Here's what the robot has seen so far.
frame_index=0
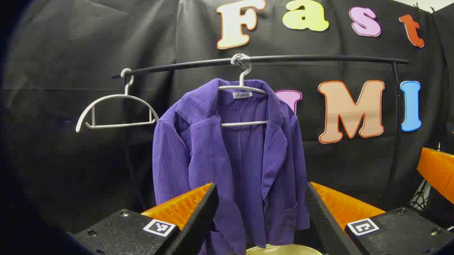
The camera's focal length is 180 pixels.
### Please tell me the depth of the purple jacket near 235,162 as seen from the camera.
41.7 centimetres

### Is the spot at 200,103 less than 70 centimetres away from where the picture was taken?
yes

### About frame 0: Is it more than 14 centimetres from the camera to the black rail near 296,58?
yes

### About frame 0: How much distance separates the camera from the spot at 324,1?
56.5 centimetres

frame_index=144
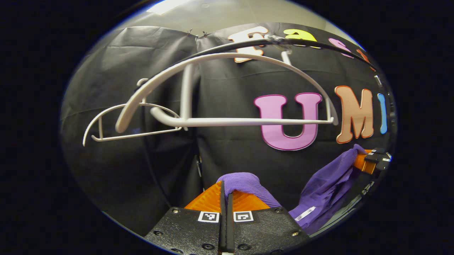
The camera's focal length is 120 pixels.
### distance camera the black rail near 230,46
14.8 centimetres

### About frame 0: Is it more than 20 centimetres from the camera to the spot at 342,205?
no

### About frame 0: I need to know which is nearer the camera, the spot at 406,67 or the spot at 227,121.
the spot at 227,121

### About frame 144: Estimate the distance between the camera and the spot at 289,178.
41.8 centimetres

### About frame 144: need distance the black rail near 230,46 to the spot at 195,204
25.6 centimetres

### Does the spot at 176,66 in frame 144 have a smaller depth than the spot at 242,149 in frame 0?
yes

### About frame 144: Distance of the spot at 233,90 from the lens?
55.4 centimetres

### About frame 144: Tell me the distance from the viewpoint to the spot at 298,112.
41.6 centimetres

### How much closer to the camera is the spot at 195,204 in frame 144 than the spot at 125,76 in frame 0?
36.9 centimetres

